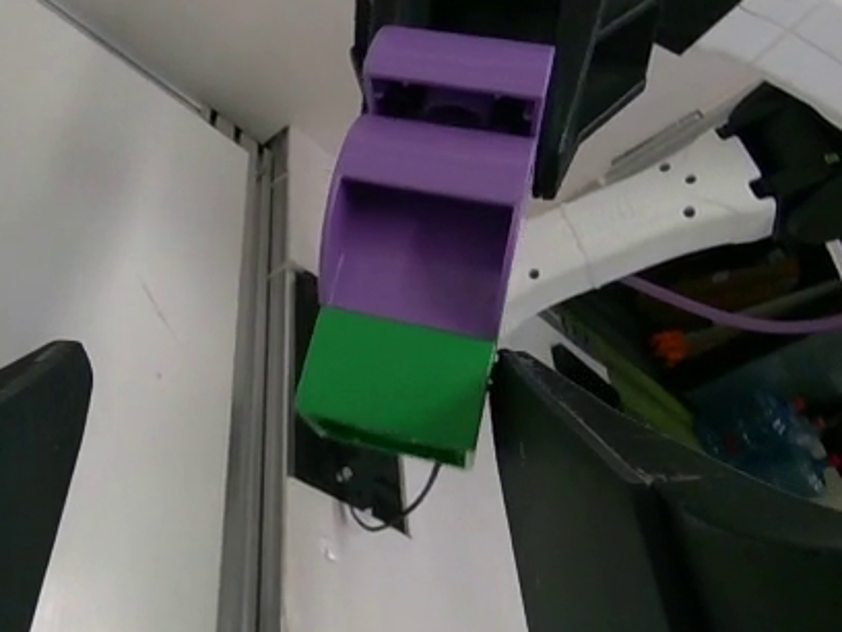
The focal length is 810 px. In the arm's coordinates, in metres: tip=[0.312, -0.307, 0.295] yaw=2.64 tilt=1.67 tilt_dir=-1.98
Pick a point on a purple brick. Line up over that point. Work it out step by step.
Purple brick: pixel (428, 238)
Spot straight below the gripper: (280, 366)
Gap right in the picture ≈ 0.004 m
Gap up in the picture ≈ 0.010 m
Picture right, in the arm's axes = (cos(yaw), sin(yaw)) = (cos(2.64), sin(2.64)) = (-0.877, 0.481)
Picture up, in the arm's axes = (-sin(yaw), cos(yaw)) = (-0.481, -0.877)
Move = gap right × picture right + gap up × picture up = 0.004 × (-0.877, 0.481) + 0.010 × (-0.481, -0.877) = (-0.008, -0.007) m
Target = tip + move = (0.312, -0.307) + (-0.008, -0.007) = (0.304, -0.314) m
Distance to move = √((-0.008)² + (-0.007)²) = 0.011 m
Lined up before the move (within 0.02 m)? 0.011 < 0.02, so yes
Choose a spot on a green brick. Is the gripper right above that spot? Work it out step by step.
Green brick: pixel (393, 383)
Spot straight below the gripper: (280, 366)
Gap right in the picture ≈ 0.010 m
Gap up in the picture ≈ -0.009 m
Picture right, in the arm's axes = (cos(yaw), sin(yaw)) = (cos(2.64), sin(2.64)) = (-0.877, 0.481)
Picture up, in the arm's axes = (-sin(yaw), cos(yaw)) = (-0.481, -0.877)
Move = gap right × picture right + gap up × picture up = 0.010 × (-0.877, 0.481) + (-0.009) × (-0.481, -0.877) = (-0.004, 0.013) m
Target = tip + move = (0.312, -0.307) + (-0.004, 0.013) = (0.308, -0.294) m
Distance to move = √((-0.004)² + 0.013²) = 0.014 m
Lined up (within 0.02 m)? 0.014 < 0.02, so yes
